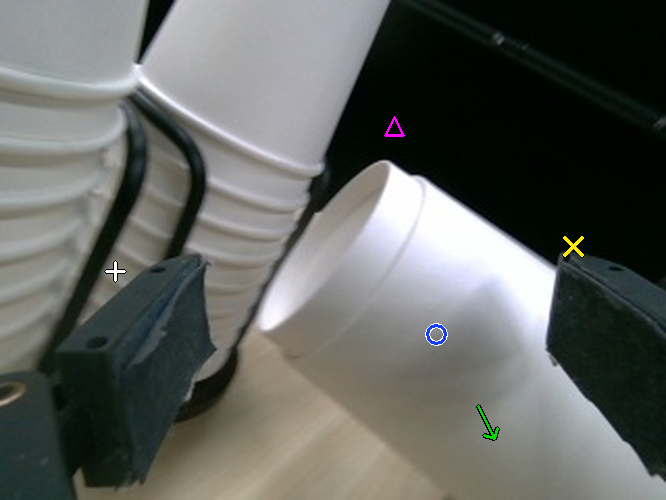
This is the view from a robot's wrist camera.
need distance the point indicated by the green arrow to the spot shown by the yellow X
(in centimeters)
110.2 cm
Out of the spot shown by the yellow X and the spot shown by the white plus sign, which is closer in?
the spot shown by the white plus sign
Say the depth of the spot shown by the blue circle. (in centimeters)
10.9 cm
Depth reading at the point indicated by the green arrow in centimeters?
11.6 cm
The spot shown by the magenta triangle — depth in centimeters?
122.0 cm
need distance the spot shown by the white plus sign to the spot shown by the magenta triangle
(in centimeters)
112.4 cm
